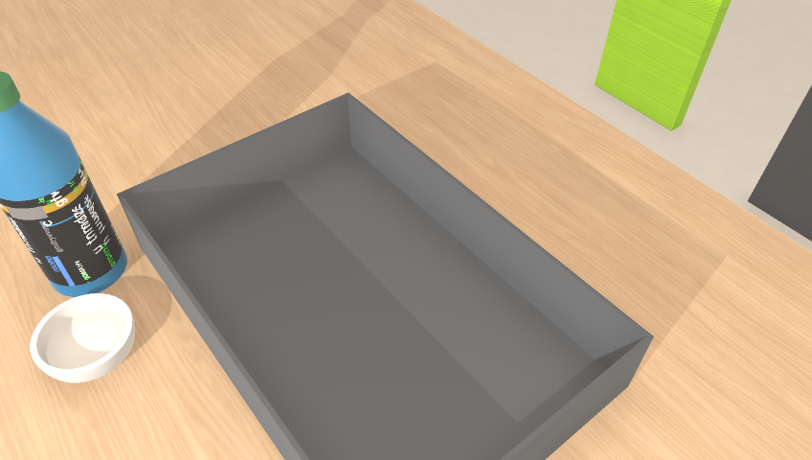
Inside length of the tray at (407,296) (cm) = 34.6
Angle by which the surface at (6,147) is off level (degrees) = 64
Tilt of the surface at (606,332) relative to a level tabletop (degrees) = 90
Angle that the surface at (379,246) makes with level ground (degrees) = 0
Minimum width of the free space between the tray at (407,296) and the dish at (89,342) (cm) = 3.4
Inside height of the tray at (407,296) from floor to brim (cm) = 6.3
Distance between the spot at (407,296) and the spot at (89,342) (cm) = 24.9
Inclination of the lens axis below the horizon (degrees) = 47
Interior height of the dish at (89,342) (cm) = 1.3
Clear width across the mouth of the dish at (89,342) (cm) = 6.4
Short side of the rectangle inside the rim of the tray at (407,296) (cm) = 22.1
